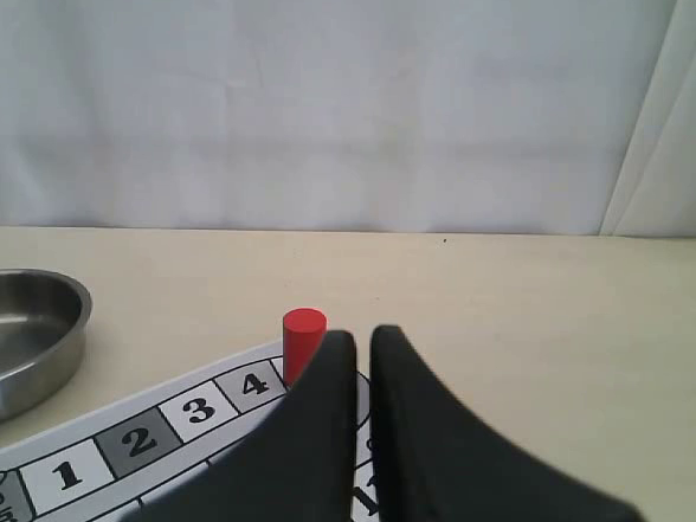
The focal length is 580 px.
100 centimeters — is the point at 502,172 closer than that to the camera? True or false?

true

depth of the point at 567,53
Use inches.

24 inches

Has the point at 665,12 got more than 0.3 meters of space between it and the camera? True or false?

true

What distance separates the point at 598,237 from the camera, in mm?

743 millimeters

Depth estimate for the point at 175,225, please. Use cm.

73 centimeters

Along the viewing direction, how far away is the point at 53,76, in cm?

61 centimeters

